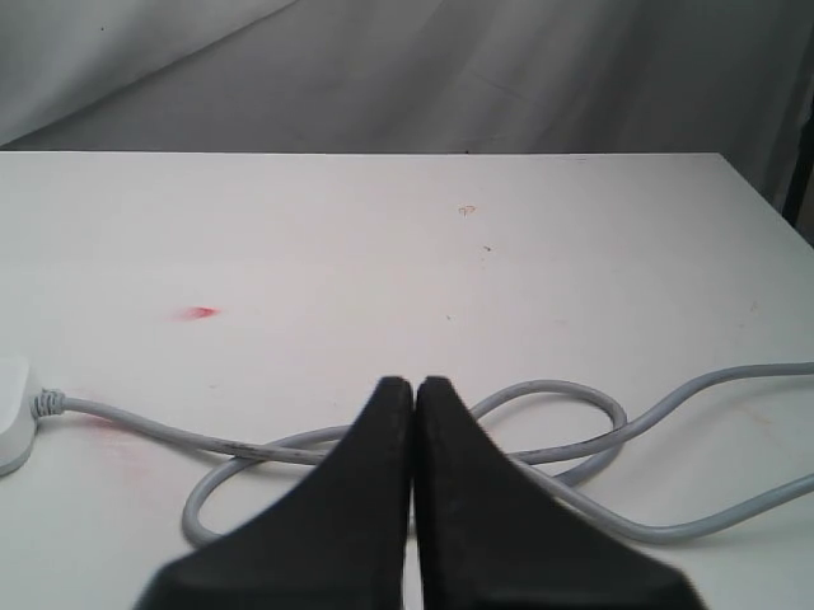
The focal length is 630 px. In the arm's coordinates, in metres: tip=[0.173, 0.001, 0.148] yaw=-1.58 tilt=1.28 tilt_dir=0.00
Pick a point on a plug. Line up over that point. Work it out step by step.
Plug: pixel (20, 388)
Spot straight below the gripper: below the picture
Gap right in the picture ≈ -0.213 m
Gap up in the picture ≈ 0.165 m
Picture right, in the arm's axes = (cos(yaw), sin(yaw)) = (cos(-1.58), sin(-1.58)) = (-0.009, -1.000)
Picture up, in the arm's axes = (-sin(yaw), cos(yaw)) = (1.000, -0.009)
Move = gap right * picture right + gap up * picture up = -0.213 * (-0.009, -1.000) + 0.165 * (1.000, -0.009) = (0.167, 0.212) m
New position = tip + move = (0.173, 0.001) + (0.167, 0.212) = (0.340, 0.213) m
Distance to move = sqrt(0.167^2 + 0.212^2) = 0.270 m
Already lined up (within 0.02 m)? 0.270 >= 0.02, so no
